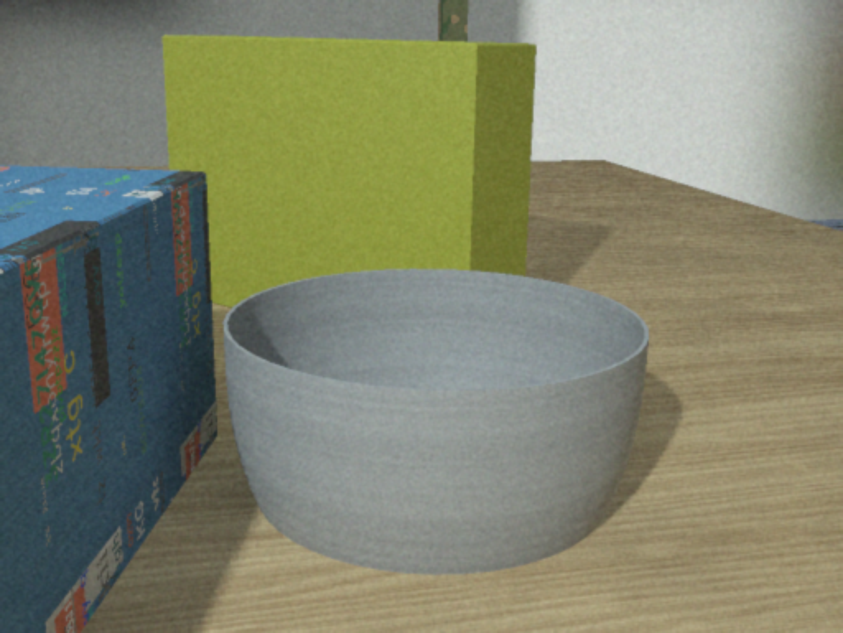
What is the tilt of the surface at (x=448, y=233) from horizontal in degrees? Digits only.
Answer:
90
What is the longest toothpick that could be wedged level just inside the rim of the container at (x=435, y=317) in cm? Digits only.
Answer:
10.8
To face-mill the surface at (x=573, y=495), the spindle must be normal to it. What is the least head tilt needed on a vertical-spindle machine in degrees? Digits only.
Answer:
80
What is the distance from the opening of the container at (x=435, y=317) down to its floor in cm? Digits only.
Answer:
4.4
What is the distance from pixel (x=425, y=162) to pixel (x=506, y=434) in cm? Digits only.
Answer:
17.1
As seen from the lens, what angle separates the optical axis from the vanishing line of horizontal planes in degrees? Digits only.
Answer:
16
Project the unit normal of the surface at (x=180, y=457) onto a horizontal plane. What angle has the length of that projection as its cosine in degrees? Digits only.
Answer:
0
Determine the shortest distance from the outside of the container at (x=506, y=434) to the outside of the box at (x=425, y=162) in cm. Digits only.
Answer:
4.6
